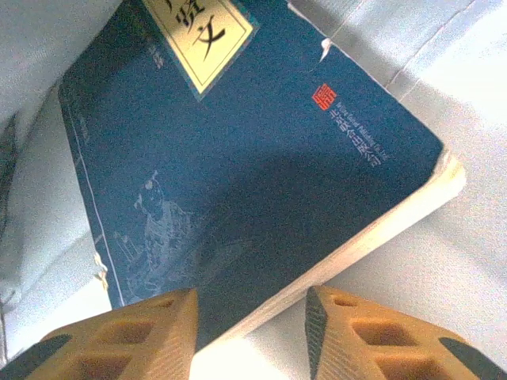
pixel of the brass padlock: not visible
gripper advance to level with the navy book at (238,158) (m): 0.025
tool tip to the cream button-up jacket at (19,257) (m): cream button-up jacket not visible
